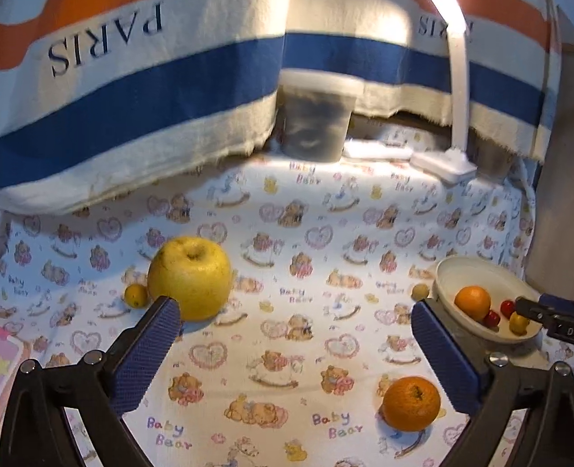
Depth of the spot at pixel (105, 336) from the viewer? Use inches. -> 8.7 inches
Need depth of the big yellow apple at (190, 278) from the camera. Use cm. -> 23.6 centimetres
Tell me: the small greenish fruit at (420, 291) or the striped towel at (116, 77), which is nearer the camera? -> the striped towel
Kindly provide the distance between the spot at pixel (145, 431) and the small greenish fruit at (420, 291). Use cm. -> 34.1 centimetres
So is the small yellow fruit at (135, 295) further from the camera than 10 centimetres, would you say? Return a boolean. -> true
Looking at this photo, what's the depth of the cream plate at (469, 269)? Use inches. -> 14.9 inches
